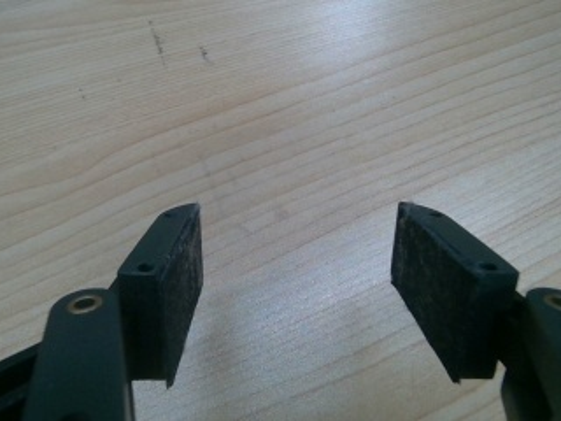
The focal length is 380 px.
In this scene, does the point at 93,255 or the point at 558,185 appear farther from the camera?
the point at 558,185

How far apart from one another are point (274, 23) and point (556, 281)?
0.568ft

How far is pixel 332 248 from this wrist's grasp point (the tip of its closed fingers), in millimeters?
33

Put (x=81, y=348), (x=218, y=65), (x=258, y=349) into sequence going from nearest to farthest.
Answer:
(x=81, y=348) < (x=258, y=349) < (x=218, y=65)

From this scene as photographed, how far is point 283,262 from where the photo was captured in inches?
5.44

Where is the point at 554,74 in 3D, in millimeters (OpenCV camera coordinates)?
(131, -65, 189)

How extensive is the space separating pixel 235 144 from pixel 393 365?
4.08 inches

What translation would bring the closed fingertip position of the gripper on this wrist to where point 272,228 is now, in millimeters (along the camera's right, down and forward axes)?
(-7, 1, 32)

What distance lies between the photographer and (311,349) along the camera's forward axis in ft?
0.407

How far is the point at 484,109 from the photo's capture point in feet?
0.581

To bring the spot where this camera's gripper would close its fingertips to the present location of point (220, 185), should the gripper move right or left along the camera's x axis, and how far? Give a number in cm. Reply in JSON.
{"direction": "left", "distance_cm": 2.9}

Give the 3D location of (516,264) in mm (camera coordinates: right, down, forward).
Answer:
(85, 19, 141)

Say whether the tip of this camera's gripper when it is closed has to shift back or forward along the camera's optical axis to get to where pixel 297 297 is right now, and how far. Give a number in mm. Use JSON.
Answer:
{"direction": "forward", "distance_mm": 19}

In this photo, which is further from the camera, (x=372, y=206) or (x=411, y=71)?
(x=411, y=71)

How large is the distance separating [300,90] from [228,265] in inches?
3.64

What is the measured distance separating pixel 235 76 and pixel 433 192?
0.344 ft

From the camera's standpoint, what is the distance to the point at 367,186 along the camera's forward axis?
15.5 cm

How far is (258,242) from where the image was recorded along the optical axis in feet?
0.465

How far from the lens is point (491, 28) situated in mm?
205

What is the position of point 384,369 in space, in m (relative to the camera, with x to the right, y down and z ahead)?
(0.033, 0.050, 0.122)

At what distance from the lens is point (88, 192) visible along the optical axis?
150 mm

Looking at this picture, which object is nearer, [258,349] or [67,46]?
[258,349]

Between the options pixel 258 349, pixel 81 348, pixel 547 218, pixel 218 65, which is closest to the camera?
pixel 81 348

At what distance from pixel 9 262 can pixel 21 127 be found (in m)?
0.067

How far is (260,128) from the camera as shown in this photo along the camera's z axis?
168 millimetres

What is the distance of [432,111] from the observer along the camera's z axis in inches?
6.91

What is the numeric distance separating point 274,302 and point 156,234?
0.198 feet
